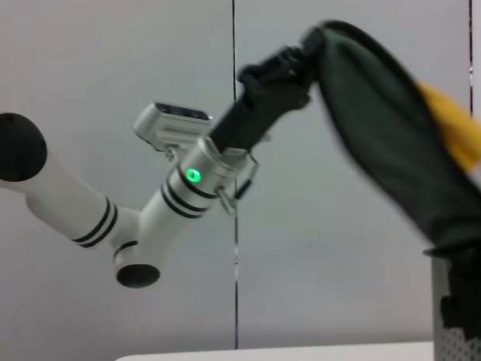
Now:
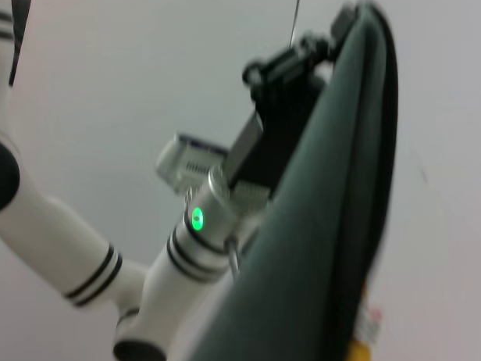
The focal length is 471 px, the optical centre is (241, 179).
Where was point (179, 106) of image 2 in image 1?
[139, 73]
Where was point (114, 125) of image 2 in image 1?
[82, 100]
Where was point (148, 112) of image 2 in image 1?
[111, 83]
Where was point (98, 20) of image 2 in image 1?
[48, 3]
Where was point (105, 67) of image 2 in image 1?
[63, 47]
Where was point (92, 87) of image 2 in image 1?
[55, 68]
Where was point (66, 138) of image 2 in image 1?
[42, 120]
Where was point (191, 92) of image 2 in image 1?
[148, 57]
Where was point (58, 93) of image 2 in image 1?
[25, 79]
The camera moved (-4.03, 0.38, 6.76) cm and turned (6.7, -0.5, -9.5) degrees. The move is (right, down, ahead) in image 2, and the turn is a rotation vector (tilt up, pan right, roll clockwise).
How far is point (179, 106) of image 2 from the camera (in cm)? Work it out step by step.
Same point in image 1: (139, 73)
Lens distortion: small
Corrected for the turn = (139, 73) rotated by (-6.7, 0.5, 9.5) degrees = (159, 115)
Shift in x = 159 - 179 = -20 px
Pixels from centre = 159 - 241 = -82 px
Depth = (focal length * move right - pixels from centre * move ahead) / shift = (471 * (-4.03) - (-82) * 6.76) / (-20) = (-1898.13 - (-554.32)) / (-20) = -1343.81 / (-20) = 67.2 cm
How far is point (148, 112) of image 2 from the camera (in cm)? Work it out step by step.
Same point in image 1: (111, 83)
Lens distortion: small
Corrected for the turn = (111, 83) rotated by (-6.7, 0.5, 9.5) degrees = (131, 120)
Shift in x = 131 - 148 = -17 px
Pixels from centre = 131 - 241 = -110 px
Depth = (focal length * move right - pixels from centre * move ahead) / shift = (471 * (-4.03) - (-110) * 6.76) / (-17) = (-1898.13 - (-743.6)) / (-17) = -1154.53 / (-17) = 67.9 cm
